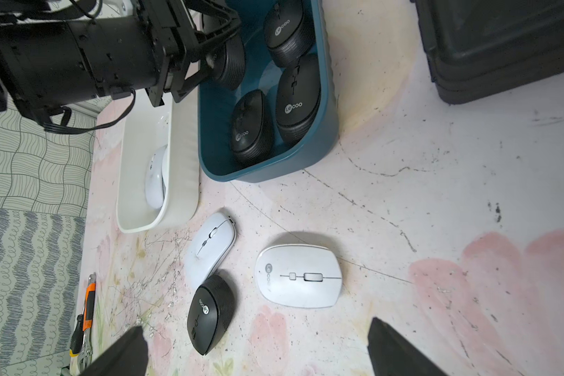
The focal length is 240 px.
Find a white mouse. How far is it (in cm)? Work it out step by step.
Position in the image: (297, 271)
Endpoints: (254, 271), (342, 279)
Span in the image = √((342 − 254)² + (279 − 271)²) = 88 px
Actual span ≈ 8.8 cm
Distance = focal length × actual span ÷ span in the image = 240 × 8.8 ÷ 88 = 24.0 cm
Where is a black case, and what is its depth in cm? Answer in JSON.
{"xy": [497, 44], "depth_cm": 13.3}
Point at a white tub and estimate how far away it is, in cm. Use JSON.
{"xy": [155, 128], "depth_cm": 48.6}
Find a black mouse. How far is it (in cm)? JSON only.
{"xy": [250, 140], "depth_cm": 28.0}
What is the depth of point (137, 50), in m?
0.21
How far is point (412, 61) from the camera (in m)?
0.21
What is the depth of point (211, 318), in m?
0.28
